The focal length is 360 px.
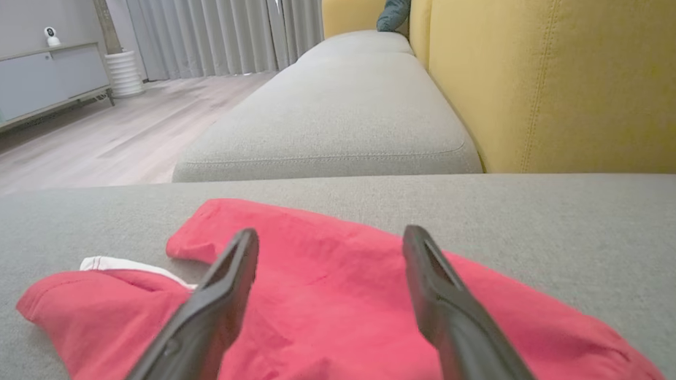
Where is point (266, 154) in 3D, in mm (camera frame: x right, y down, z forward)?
(-124, -61, 626)

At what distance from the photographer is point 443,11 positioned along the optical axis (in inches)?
45.87

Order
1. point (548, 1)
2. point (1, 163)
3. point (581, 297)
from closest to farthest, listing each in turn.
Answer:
1. point (581, 297)
2. point (548, 1)
3. point (1, 163)

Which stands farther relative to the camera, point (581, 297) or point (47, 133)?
point (47, 133)

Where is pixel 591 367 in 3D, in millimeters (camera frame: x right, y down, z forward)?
(82, 58, 114)

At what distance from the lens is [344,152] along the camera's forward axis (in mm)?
606

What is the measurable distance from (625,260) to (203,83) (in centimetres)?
381.3

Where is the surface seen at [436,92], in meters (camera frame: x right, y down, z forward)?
(0.242, -0.239, 0.905)

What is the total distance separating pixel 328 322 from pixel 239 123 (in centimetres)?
59.9

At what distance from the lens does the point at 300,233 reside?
9.59 inches

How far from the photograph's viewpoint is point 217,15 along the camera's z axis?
3642mm

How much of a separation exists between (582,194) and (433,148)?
0.903 ft

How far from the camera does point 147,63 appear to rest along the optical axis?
3.93m

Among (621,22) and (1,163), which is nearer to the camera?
(621,22)

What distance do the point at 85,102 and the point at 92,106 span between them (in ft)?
0.50

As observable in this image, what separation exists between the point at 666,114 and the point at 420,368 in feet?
1.76

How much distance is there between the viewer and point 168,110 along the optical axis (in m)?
2.59

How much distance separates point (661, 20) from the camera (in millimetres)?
417

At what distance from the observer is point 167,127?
2.17m

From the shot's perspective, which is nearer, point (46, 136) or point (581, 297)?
point (581, 297)

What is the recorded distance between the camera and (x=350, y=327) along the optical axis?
0.619 ft

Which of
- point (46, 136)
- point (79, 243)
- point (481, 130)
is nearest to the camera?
point (79, 243)

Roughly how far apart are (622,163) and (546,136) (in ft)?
0.35
